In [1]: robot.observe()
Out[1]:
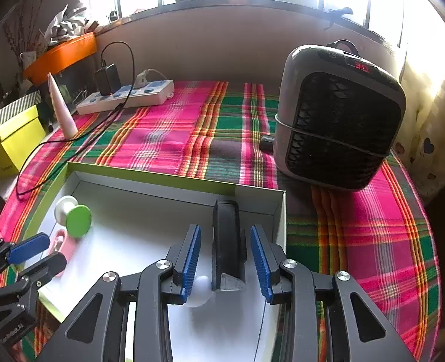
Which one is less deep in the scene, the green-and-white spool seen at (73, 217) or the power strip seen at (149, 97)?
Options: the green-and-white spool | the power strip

the green-and-white spool

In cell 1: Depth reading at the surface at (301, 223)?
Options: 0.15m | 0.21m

0.15m

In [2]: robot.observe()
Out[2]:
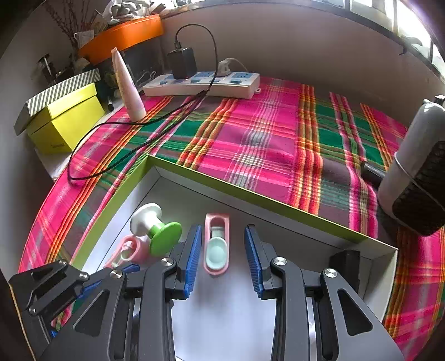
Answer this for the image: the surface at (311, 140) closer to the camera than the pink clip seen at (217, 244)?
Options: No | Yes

No

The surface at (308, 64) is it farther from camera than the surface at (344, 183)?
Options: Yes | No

Yes

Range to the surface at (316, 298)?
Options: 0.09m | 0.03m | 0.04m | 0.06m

0.06m

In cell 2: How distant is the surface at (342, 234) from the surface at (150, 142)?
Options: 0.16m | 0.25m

0.25m

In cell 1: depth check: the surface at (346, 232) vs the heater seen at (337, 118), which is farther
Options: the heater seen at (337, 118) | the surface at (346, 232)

the surface at (346, 232)

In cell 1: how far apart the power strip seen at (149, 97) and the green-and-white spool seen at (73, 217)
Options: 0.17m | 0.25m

0.25m

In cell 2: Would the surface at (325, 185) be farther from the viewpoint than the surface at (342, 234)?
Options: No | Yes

Yes

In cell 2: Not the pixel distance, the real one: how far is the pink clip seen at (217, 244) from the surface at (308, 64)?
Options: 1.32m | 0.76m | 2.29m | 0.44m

0.44m

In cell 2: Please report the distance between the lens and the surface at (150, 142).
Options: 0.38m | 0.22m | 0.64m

0.22m

